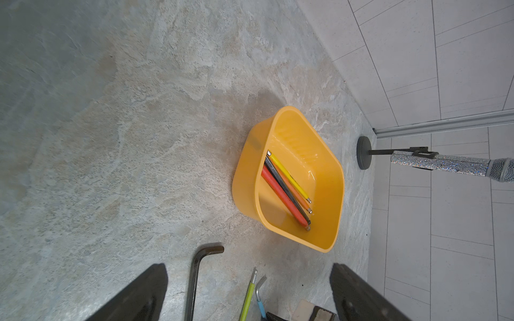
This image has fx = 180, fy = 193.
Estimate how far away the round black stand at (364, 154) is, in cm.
58.9
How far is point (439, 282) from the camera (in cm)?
57.0
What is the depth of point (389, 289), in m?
0.644
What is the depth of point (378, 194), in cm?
73.5
